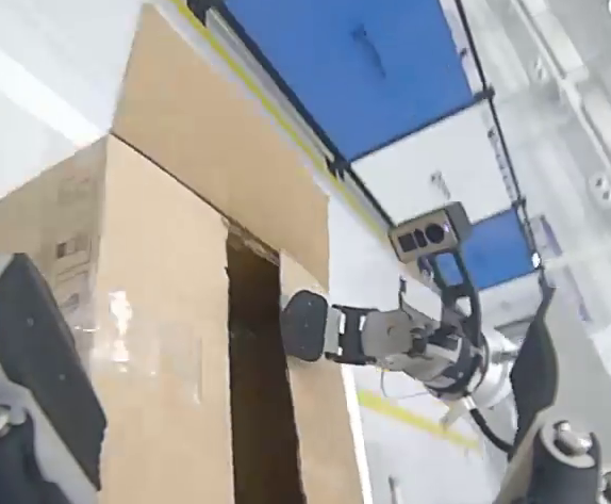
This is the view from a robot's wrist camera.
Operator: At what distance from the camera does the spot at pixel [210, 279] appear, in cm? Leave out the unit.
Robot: 36.3
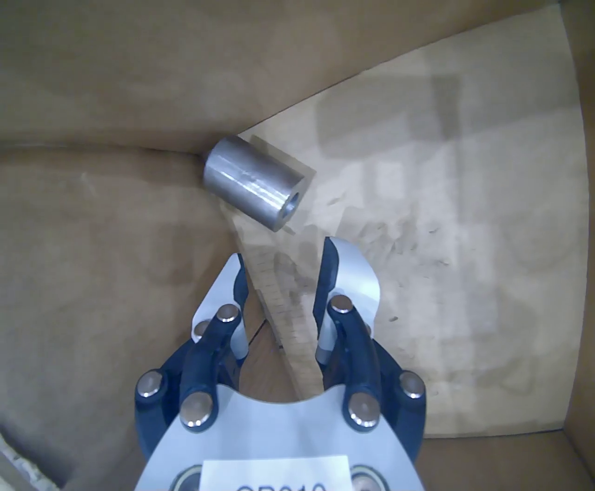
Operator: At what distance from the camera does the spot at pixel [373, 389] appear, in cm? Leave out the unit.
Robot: 6.1
